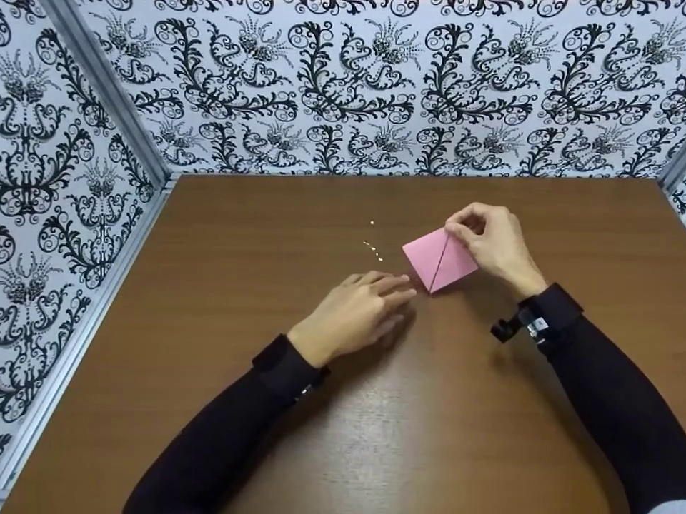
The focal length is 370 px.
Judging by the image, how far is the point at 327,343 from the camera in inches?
18.89

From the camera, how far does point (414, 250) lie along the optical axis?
0.617 metres

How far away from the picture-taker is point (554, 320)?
45.1 centimetres

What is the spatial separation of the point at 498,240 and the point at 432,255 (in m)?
0.129

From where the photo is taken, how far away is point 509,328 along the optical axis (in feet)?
1.629

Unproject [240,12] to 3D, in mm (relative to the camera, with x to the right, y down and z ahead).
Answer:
(-170, -409, 644)

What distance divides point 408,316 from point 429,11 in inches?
19.84

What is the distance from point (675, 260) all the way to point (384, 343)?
583 millimetres

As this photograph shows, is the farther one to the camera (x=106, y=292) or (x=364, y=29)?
(x=106, y=292)

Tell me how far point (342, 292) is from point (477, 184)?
0.504 metres

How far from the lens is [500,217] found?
19.99 inches

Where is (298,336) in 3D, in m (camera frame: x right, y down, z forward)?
(-0.055, 0.101, 0.485)

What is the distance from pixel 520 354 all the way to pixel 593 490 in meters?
0.190

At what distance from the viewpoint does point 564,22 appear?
586 millimetres

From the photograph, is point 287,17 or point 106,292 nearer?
point 287,17

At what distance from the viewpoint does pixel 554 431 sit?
1.635ft

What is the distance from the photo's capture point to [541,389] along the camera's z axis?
534 millimetres

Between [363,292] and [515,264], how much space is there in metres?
0.210

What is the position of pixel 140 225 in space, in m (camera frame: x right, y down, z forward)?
(-0.447, -0.071, 0.887)

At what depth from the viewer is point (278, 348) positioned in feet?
1.593
